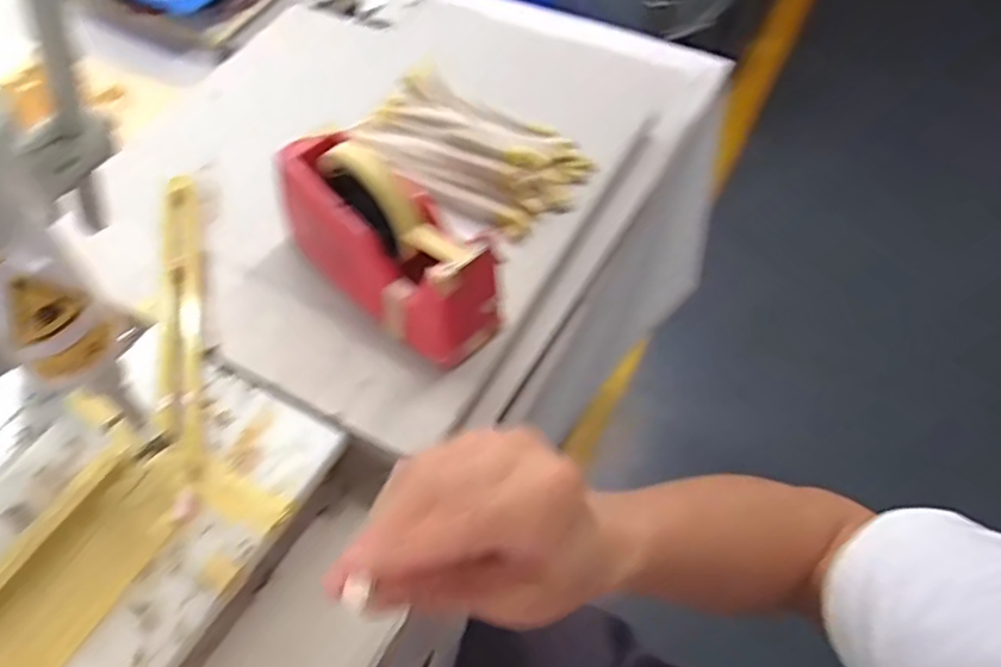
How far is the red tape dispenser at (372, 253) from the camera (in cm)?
50.5
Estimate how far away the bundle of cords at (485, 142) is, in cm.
62.0
